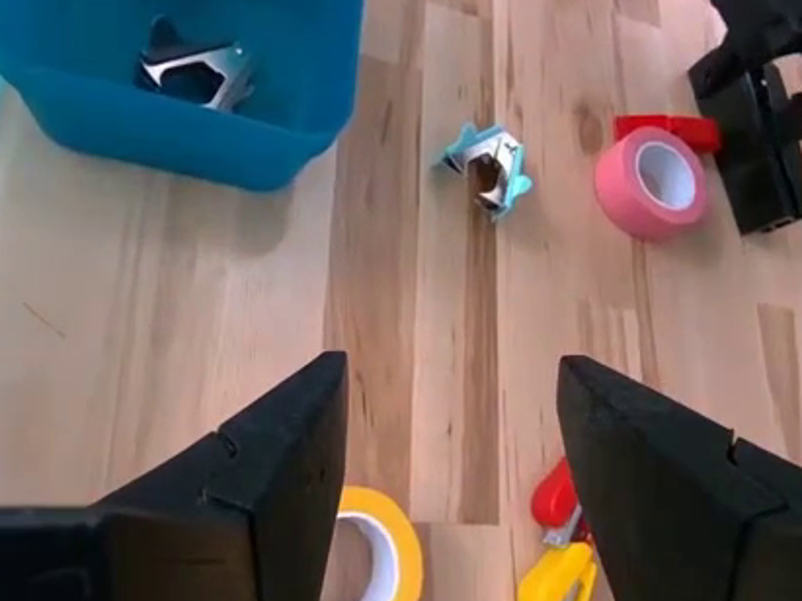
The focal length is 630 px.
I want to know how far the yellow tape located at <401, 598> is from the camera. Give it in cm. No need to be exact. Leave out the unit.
24
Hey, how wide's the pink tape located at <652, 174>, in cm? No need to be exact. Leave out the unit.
6
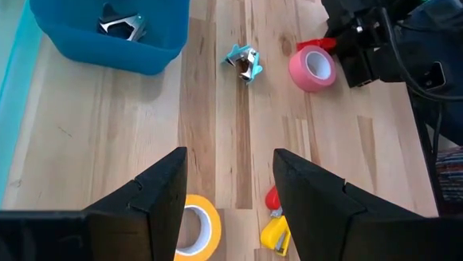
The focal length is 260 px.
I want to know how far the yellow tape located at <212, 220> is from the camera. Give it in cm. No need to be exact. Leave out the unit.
24
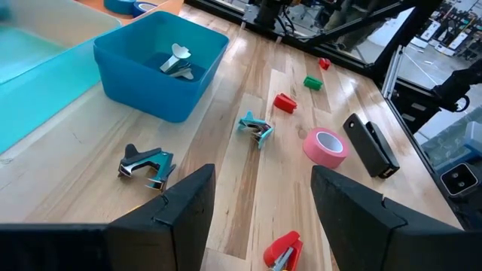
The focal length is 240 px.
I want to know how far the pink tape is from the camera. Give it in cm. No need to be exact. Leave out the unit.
36
